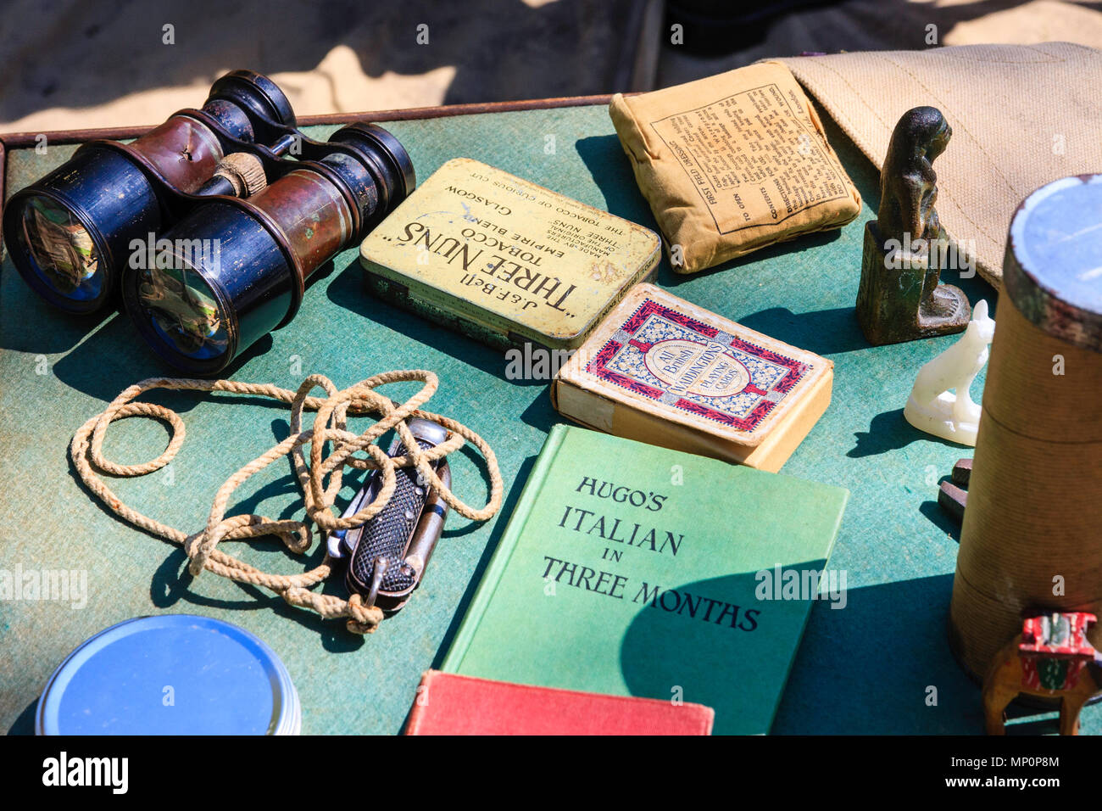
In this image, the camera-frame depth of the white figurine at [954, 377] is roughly 0.64 metres.
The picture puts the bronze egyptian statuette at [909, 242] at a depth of 0.66 metres.
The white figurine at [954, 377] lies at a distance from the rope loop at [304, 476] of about 0.25 metres.
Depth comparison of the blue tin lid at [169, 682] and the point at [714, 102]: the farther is the point at [714, 102].
